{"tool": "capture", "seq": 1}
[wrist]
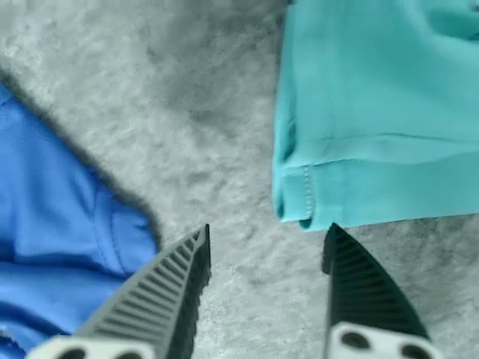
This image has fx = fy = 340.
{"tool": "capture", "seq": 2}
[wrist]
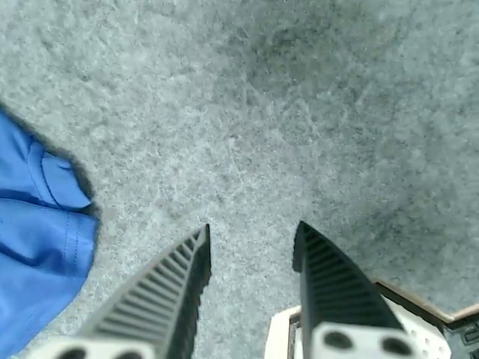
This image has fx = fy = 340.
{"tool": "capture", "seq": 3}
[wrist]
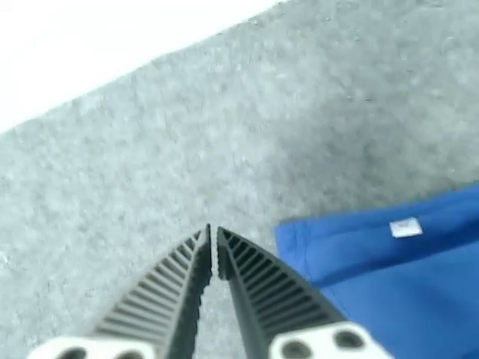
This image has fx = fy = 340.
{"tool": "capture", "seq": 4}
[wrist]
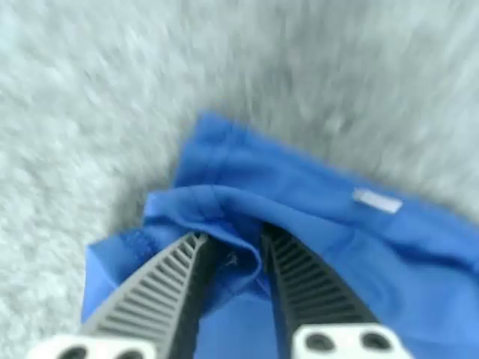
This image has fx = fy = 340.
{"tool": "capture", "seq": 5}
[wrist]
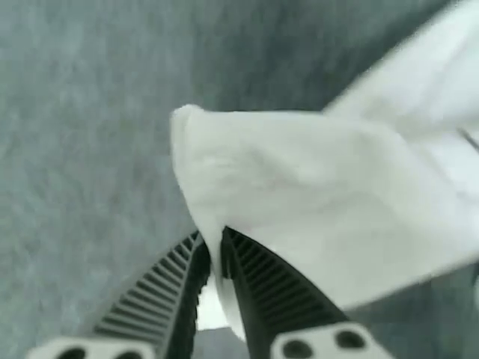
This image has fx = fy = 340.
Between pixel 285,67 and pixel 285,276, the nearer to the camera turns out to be pixel 285,276.
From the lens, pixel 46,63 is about 197 millimeters away.
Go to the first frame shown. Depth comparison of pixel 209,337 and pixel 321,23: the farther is pixel 209,337.
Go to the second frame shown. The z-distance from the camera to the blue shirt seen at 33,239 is 213 millimeters.
